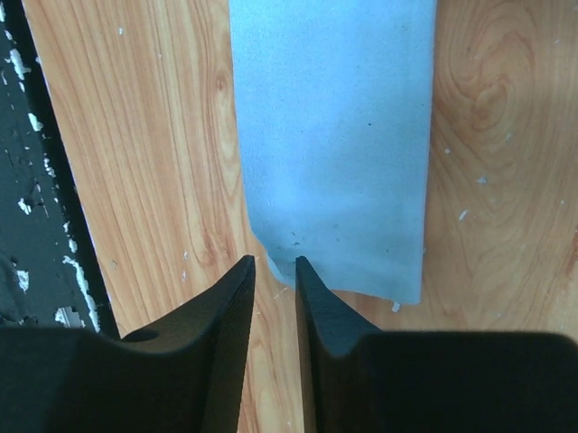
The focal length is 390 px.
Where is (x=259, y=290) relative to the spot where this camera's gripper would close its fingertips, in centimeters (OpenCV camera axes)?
(-0.7, 1.4, 2.4)

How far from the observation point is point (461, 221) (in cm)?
14.3

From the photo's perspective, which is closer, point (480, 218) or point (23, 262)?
point (480, 218)

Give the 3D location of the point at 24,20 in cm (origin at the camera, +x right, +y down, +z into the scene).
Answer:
(-10.2, -7.6, 14.8)

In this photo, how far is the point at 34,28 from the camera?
0.482ft

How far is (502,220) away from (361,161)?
0.182 ft

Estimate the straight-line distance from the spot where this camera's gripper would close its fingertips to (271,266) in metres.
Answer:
0.017

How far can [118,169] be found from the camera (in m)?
0.163

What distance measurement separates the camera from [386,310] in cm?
16.4

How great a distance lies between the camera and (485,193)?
13.8cm

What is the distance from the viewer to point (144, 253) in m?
0.178

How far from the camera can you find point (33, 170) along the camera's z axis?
0.172 m

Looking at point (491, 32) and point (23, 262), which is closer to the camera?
point (491, 32)

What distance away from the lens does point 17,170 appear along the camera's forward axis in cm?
17.5

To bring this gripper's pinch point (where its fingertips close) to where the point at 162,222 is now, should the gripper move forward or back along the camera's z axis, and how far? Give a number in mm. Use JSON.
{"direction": "forward", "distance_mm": 20}

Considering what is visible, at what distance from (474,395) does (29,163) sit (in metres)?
0.197

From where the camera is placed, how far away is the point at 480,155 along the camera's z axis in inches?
5.24

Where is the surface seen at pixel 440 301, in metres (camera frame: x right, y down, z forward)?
(0.061, 0.035, 0.157)

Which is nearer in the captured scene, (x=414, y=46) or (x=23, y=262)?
(x=414, y=46)

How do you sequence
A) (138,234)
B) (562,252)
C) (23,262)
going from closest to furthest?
1. (562,252)
2. (138,234)
3. (23,262)

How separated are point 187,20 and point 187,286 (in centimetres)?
11.1

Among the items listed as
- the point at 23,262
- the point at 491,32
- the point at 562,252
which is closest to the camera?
the point at 491,32

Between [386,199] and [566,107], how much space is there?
0.063 m

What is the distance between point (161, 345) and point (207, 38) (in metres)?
0.110

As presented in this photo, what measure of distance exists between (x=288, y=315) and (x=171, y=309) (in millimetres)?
58

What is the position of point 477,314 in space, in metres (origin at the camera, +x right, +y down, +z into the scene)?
(0.076, 0.040, 0.156)

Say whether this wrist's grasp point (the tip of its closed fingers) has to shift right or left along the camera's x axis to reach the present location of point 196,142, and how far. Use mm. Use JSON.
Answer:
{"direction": "left", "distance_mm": 30}
